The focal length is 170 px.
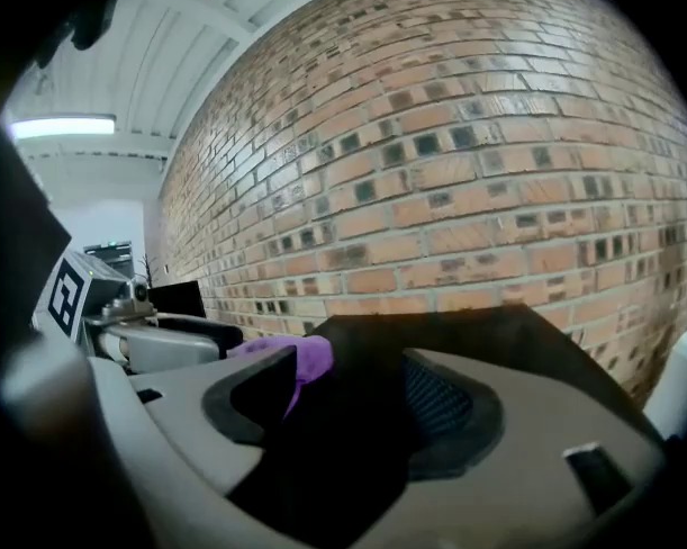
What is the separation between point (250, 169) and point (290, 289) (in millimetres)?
429

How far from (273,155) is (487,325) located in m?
0.64

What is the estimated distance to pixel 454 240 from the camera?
26.4cm

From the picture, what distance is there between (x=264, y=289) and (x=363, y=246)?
371 millimetres

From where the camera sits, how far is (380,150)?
0.29m

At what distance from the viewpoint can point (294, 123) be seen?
0.36 meters

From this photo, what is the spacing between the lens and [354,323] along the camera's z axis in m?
0.33

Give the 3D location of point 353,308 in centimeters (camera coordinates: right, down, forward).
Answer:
(2.3, 8.0, 38.7)

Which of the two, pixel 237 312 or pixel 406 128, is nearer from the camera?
pixel 406 128

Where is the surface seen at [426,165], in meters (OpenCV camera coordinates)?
(0.153, -0.199, 0.257)

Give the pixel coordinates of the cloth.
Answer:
(314,357)

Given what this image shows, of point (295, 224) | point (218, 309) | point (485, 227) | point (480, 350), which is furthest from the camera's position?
point (218, 309)

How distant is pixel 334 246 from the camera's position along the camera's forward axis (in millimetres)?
379

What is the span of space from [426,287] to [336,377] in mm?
226

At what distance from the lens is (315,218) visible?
0.39 metres

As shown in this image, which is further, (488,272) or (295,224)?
(295,224)

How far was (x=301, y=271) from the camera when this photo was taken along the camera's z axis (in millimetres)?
438

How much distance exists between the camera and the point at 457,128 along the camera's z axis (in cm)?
21.2
